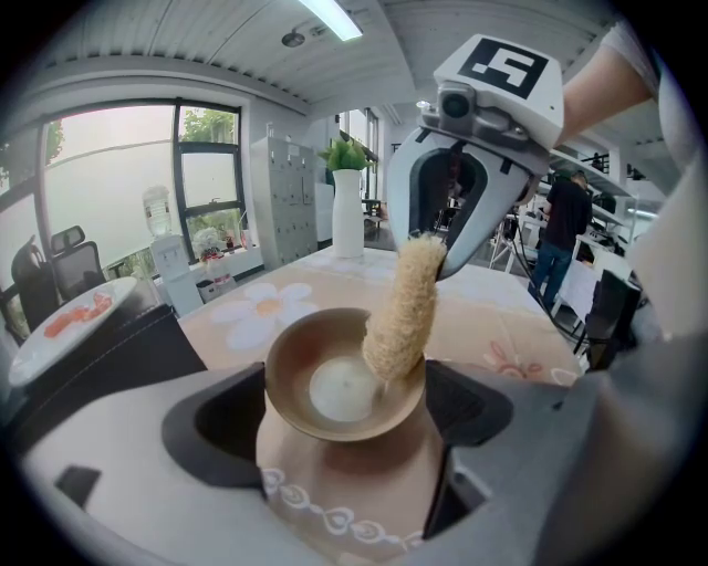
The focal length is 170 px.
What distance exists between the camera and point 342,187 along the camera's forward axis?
399 millimetres

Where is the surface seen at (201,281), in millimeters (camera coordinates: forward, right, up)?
(1642, -1827, 5)

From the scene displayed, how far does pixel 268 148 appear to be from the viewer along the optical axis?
162.6 cm

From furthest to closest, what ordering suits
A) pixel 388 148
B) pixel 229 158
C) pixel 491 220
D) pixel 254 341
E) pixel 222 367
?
pixel 388 148 → pixel 229 158 → pixel 254 341 → pixel 222 367 → pixel 491 220

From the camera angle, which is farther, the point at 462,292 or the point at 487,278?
the point at 487,278

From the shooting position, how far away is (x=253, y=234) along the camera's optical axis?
7.718 feet

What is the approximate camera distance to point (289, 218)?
2241mm

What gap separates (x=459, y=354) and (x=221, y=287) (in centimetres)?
229.7

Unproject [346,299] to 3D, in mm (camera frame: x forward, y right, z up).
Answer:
(285, -7, -30)

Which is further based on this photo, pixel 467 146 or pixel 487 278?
pixel 487 278

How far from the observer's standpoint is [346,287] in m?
0.319

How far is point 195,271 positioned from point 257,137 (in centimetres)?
209.8

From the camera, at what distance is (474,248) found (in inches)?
3.94

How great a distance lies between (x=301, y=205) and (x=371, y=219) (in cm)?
161.1

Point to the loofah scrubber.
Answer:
[404, 311]

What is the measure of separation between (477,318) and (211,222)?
2.901 m

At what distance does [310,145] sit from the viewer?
8.889ft

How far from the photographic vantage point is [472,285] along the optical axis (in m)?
0.318
